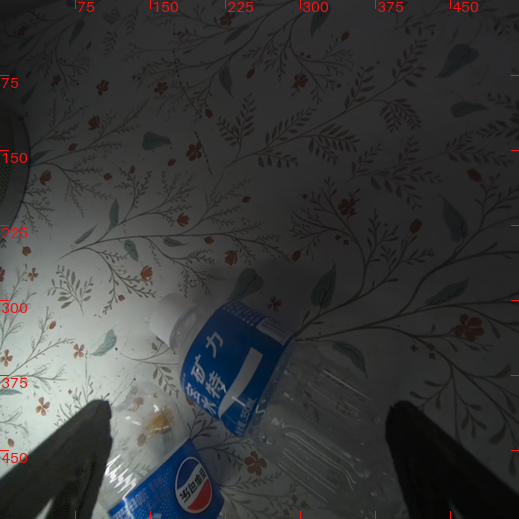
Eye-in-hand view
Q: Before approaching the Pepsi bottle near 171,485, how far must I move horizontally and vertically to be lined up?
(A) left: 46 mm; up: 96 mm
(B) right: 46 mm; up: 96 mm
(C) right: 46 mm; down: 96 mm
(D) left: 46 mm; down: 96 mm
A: (D) left: 46 mm; down: 96 mm
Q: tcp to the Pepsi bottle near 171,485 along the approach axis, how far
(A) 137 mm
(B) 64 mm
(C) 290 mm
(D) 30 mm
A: (D) 30 mm
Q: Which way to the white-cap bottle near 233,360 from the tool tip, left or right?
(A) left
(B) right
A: (A) left
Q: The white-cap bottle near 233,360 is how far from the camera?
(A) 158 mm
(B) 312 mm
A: (A) 158 mm
